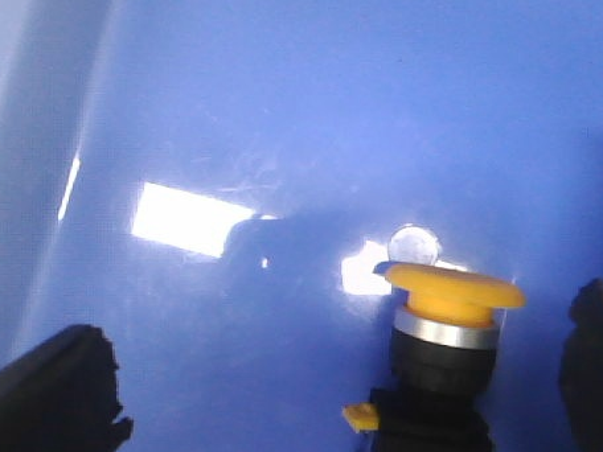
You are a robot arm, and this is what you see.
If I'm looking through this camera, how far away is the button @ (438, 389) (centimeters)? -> 16.9
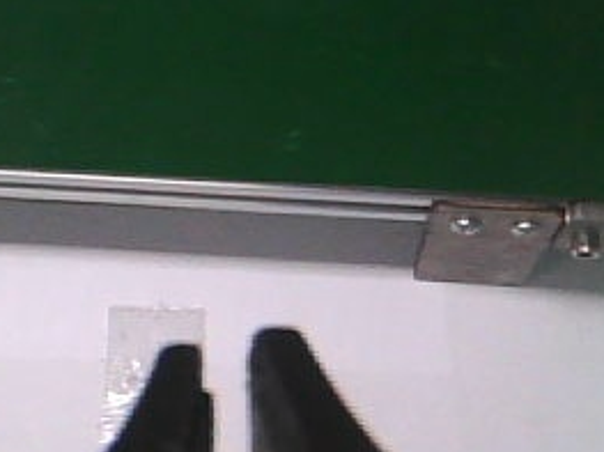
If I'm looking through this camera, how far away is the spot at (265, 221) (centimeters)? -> 36.0
